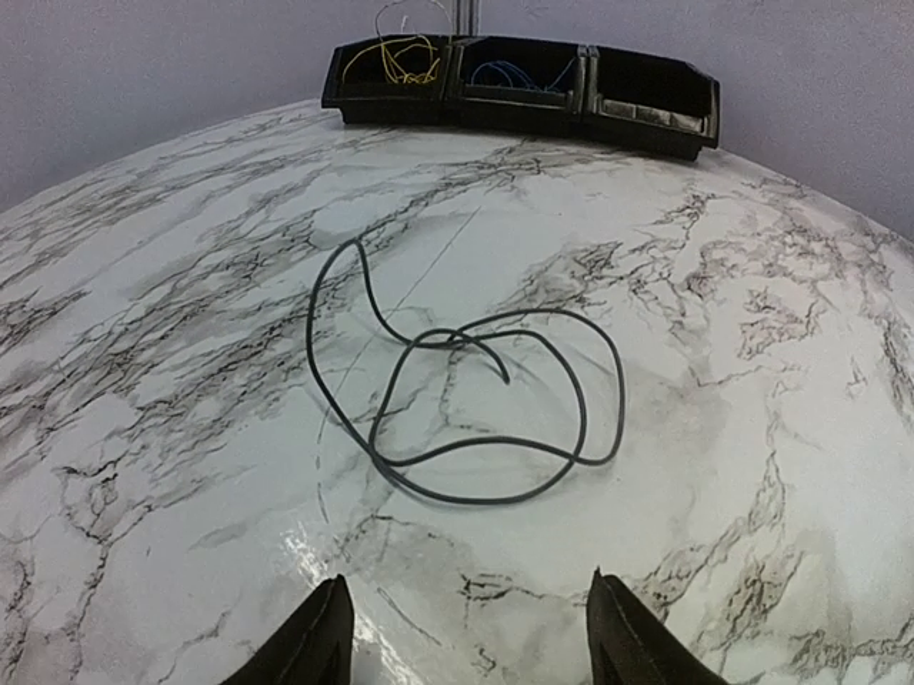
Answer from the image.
- Alignment to the black bin at [534, 96], two components please: lateral and vertical.
(a) left by 5.7 centimetres and down by 13.2 centimetres (b) right by 5.7 centimetres and down by 13.2 centimetres (c) right by 5.7 centimetres and up by 13.2 centimetres (d) left by 5.7 centimetres and up by 13.2 centimetres
- c
- The black bin at [534, 96] is how far from the camera?
(a) 73.5 centimetres (b) 37.3 centimetres
- b
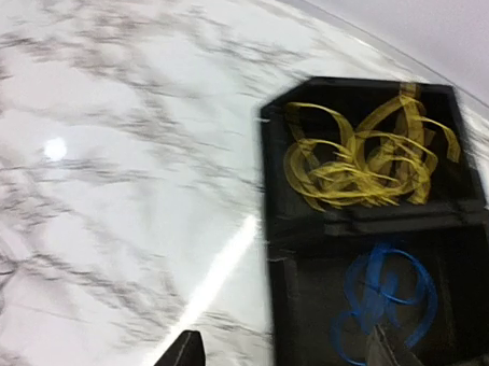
- The black compartmented tray at [354, 98] is how far from the camera?
(a) 8.2 centimetres (b) 15.9 centimetres (c) 4.2 centimetres (d) 30.9 centimetres
- d
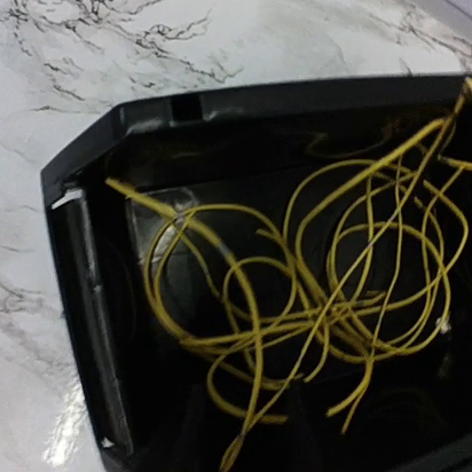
- The black bin at [235, 144] is how far from the camera?
(a) 5.6 centimetres (b) 8.1 centimetres (c) 16.4 centimetres (d) 11.5 centimetres
- d
